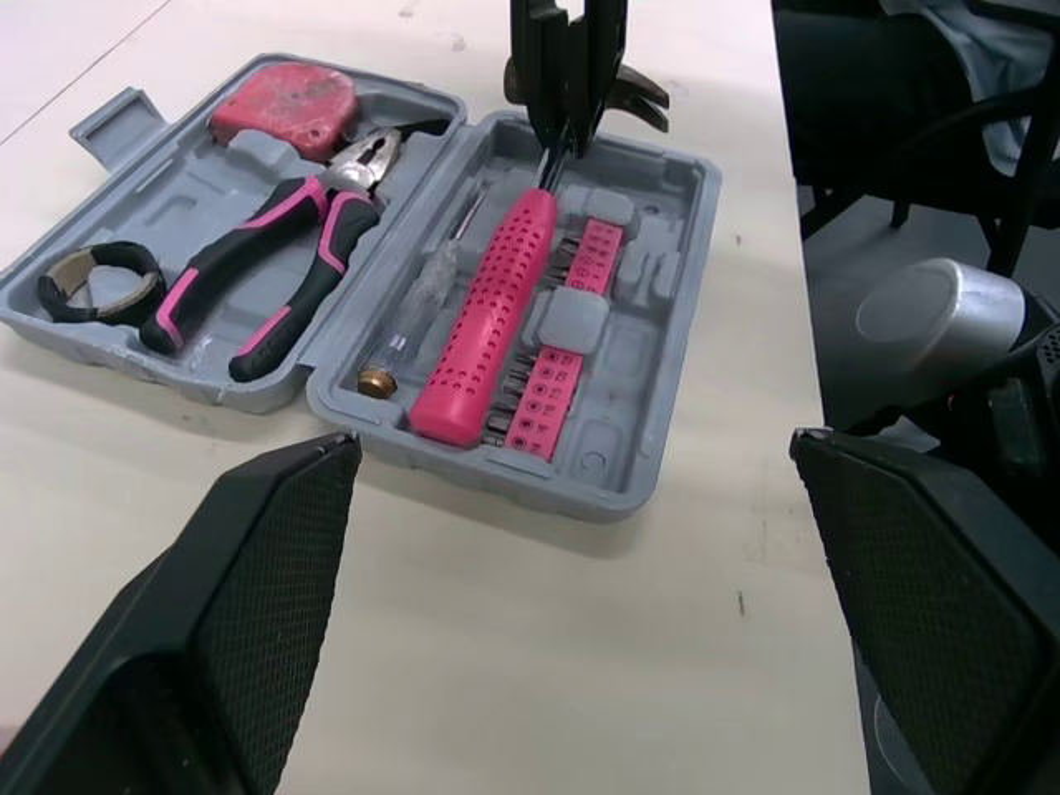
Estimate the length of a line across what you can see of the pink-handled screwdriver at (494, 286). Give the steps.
Physical span ≈ 2.2 cm
Edge pixels: (474, 279), (528, 299)
Apparent span = √((528 - 474)² + (299 - 279)²) = 58 px
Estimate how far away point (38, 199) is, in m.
0.296
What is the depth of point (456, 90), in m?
0.375
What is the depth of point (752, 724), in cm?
18.5
